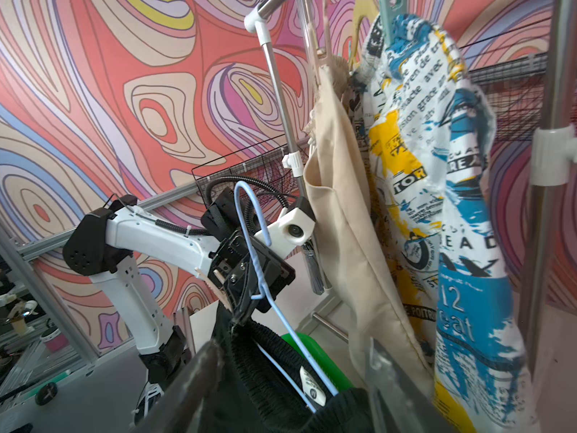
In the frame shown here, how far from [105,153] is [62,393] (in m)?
0.628

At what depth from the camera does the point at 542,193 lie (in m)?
0.243

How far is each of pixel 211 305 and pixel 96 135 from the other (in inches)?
22.74

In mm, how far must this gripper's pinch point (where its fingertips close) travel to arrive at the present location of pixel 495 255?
152

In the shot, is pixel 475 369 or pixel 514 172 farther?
pixel 514 172

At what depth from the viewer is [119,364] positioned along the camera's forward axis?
0.709m

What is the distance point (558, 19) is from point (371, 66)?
0.496 ft

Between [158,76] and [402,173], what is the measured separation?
2.454 ft

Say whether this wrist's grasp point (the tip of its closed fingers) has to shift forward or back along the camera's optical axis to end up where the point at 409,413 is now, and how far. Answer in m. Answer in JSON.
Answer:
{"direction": "back", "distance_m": 0.032}

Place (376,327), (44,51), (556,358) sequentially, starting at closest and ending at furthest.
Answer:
(376,327) → (556,358) → (44,51)

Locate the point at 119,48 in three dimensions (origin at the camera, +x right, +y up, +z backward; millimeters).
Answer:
(-449, 415, -642)

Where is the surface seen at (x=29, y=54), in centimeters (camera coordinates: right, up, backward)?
(-61.0, 35.5, -56.9)

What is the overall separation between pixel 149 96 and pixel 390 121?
2.359 feet

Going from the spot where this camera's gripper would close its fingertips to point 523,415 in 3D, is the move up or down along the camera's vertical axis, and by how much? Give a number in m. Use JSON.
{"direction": "down", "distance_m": 0.082}

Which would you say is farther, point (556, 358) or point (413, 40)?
point (556, 358)

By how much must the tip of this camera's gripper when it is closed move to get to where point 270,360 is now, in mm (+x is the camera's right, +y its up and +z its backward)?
(-22, -105, -185)

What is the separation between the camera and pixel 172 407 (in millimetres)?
63

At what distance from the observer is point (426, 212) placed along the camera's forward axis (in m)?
0.243

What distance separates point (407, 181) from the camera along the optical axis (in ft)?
0.772

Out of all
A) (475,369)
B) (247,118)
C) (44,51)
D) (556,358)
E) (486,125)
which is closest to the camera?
(486,125)

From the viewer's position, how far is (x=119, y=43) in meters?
0.641

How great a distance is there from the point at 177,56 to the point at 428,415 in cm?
88.3

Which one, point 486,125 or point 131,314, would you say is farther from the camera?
point 131,314

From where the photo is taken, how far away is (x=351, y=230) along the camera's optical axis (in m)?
0.260

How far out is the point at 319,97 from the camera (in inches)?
9.78

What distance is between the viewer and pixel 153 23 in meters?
0.666

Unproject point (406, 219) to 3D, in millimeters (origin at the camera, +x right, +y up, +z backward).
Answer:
(131, -3, -268)
